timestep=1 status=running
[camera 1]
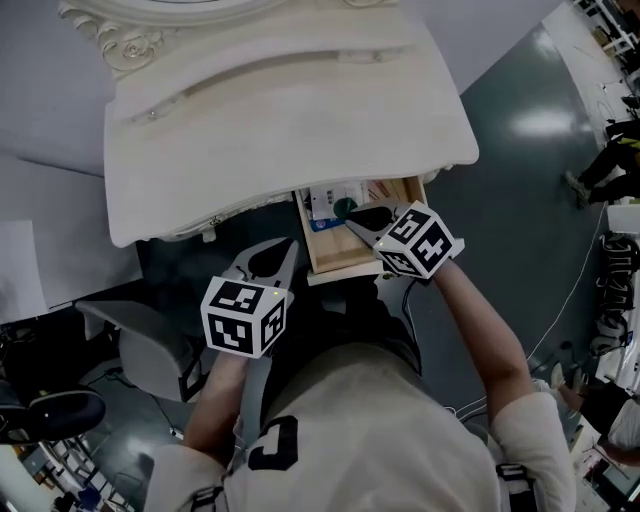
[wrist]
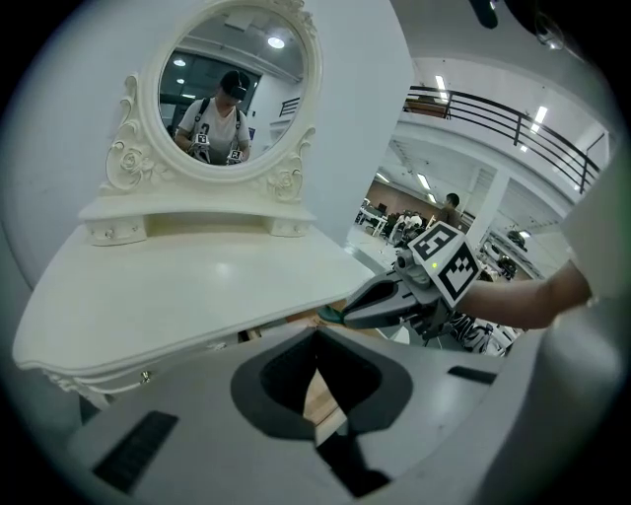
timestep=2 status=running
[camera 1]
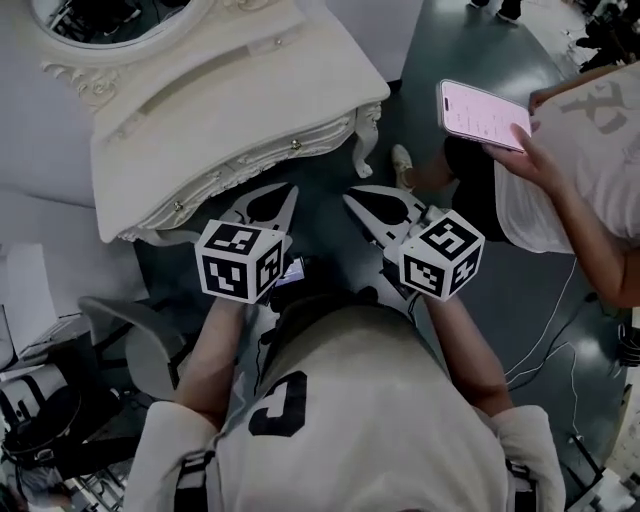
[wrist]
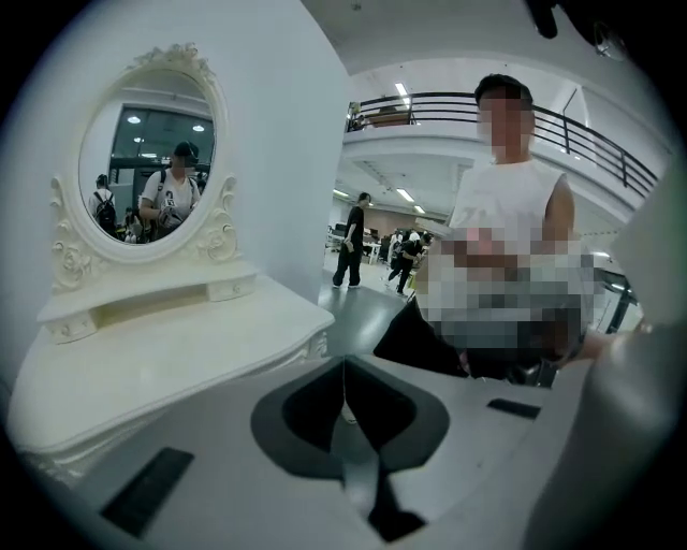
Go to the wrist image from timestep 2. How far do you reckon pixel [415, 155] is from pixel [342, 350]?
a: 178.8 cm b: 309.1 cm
b: 309.1 cm
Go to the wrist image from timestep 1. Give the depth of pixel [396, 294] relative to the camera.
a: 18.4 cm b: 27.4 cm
a: 18.4 cm
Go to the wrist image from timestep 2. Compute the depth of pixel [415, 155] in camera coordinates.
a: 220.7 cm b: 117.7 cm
a: 220.7 cm
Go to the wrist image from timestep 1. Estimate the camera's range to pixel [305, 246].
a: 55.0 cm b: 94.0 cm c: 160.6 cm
a: 55.0 cm
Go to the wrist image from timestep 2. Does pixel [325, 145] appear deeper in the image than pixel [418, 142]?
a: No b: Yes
a: No
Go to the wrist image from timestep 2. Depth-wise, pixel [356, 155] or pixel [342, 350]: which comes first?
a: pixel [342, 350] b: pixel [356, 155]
a: pixel [342, 350]
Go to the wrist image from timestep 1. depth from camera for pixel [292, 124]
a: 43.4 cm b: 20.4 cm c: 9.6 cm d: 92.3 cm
a: 43.4 cm
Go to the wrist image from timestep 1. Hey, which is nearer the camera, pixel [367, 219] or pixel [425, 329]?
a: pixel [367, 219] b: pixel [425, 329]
b: pixel [425, 329]
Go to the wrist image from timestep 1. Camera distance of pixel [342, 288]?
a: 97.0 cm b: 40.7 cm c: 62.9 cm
b: 40.7 cm
